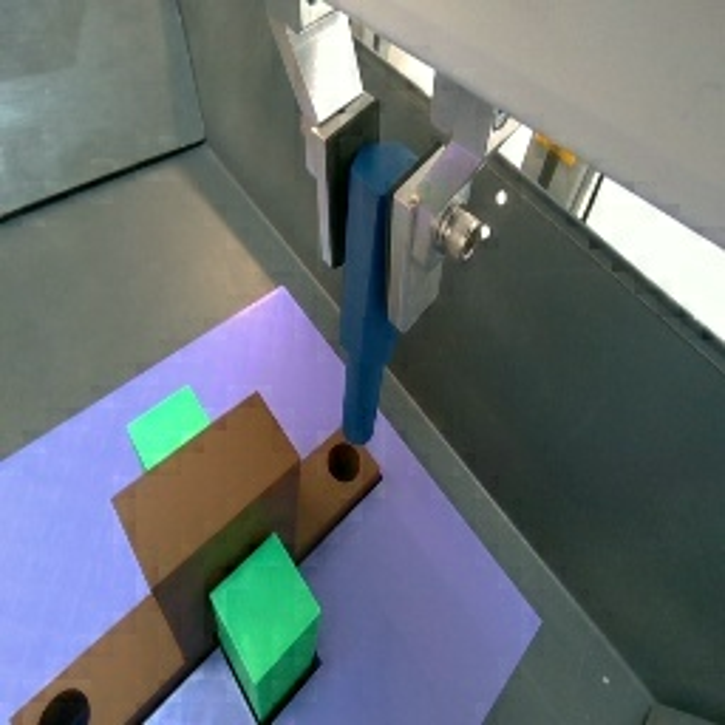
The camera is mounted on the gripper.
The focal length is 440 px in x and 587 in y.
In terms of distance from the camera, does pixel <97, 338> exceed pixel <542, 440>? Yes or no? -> Yes.
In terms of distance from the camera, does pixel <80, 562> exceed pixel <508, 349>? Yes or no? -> No.
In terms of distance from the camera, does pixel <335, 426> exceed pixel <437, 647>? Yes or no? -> Yes.
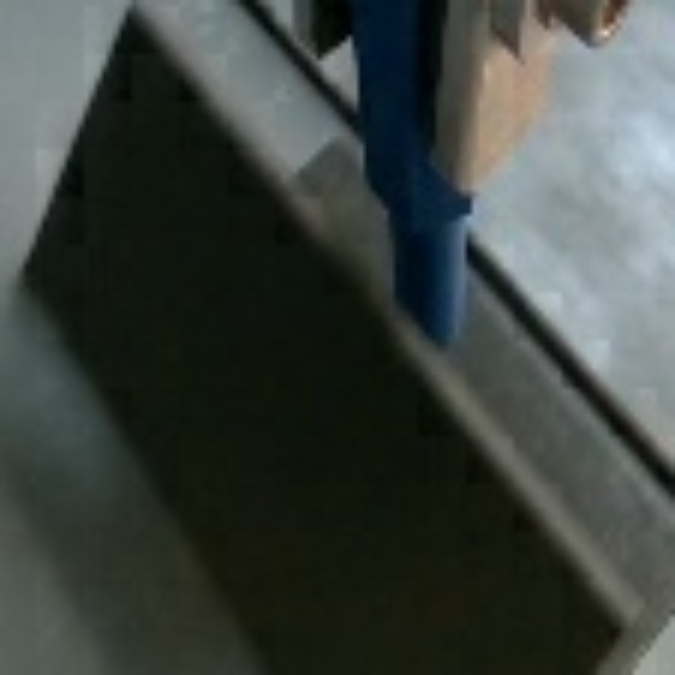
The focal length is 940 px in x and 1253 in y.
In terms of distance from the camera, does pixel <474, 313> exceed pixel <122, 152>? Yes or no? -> Yes.
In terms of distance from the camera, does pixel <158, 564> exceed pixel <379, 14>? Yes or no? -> Yes.
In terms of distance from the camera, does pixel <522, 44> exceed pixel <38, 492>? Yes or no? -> No.
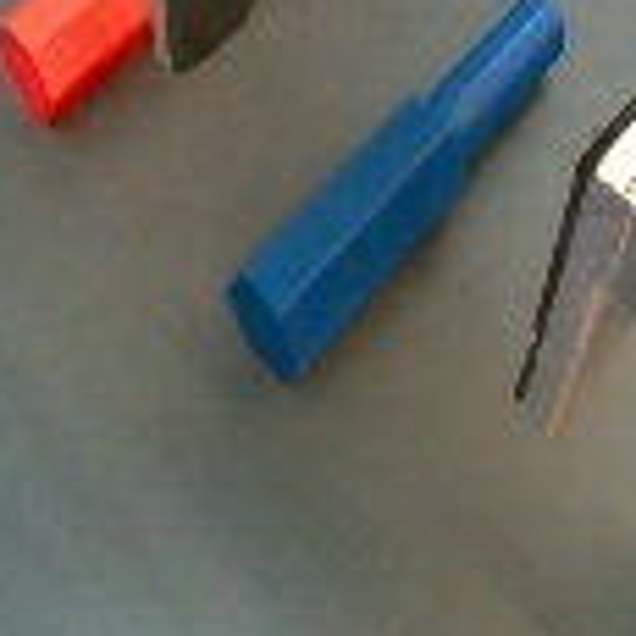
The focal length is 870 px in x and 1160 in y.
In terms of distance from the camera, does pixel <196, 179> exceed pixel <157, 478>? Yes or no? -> Yes.
